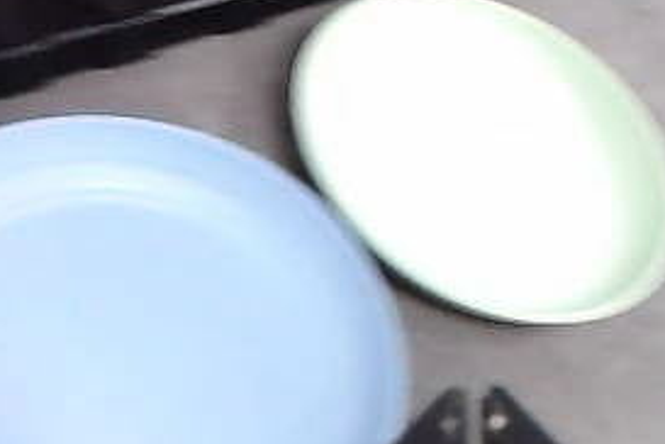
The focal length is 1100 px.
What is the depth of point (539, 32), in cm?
60.7
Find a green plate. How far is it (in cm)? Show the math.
Location: (500, 169)
Edges: (342, 10), (635, 303)
Span in the image = √((635 − 342)² + (303 − 10)²) = 414 px
Real span ≈ 20.1 cm
Distance from the camera = focal length × real span ÷ span in the image = 1100 × 20.1 ÷ 414 = 53.4 cm
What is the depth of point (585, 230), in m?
0.546
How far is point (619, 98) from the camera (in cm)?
60.7
